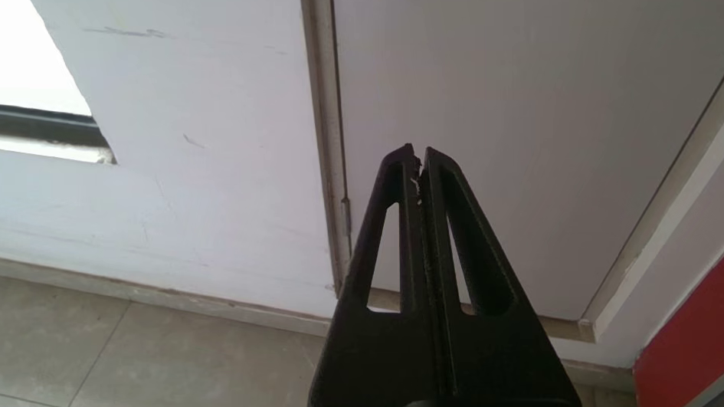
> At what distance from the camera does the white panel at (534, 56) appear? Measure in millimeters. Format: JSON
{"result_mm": 640}
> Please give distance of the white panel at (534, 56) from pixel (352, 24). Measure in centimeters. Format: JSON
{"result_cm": 24.5}
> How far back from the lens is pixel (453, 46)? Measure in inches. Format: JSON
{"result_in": 25.7}
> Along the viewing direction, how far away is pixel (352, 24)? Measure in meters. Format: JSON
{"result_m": 0.663}
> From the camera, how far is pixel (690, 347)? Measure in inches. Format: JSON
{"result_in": 32.1}
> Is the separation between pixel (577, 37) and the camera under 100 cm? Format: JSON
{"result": true}
